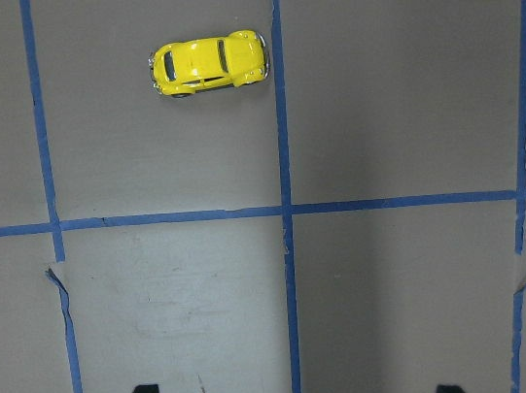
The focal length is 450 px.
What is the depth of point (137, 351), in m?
0.494
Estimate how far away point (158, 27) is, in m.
0.441
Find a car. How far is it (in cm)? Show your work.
Location: (186, 68)
Endpoints: (151, 75), (267, 53)
Span in pixels = √((267 - 151)² + (75 - 53)²) = 118 px
Physical span ≈ 11.3 cm
Depth = focal length · physical span / span in pixels = 450 · 11.3 / 118 = 43.1 cm
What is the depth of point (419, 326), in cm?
48.7
